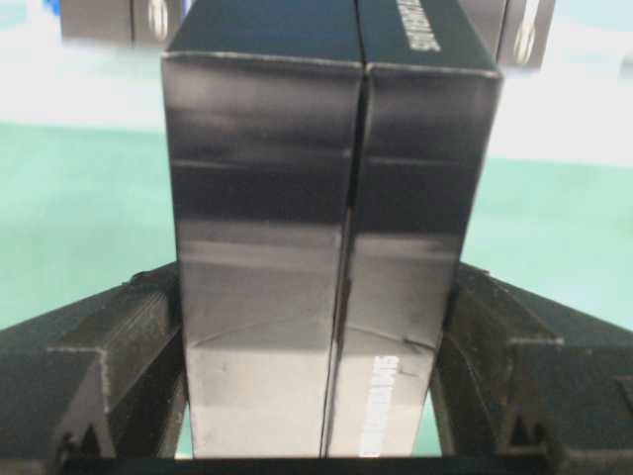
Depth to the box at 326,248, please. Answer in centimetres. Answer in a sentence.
Seen from the camera, the box at 326,248 lies at a depth of 11.3 cm.
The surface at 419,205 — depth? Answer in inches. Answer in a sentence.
The distance from the camera to the surface at 419,205 is 4.3 in.
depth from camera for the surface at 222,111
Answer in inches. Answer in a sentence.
Along the camera's viewing axis, the surface at 222,111 is 3.8 in out.
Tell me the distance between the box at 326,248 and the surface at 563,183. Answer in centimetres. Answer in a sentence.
Going straight from the box at 326,248 to the surface at 563,183 covers 35.8 cm.
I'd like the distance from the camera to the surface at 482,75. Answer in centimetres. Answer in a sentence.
The surface at 482,75 appears at a camera distance of 9.6 cm.
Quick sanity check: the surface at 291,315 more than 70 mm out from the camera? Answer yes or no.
Yes
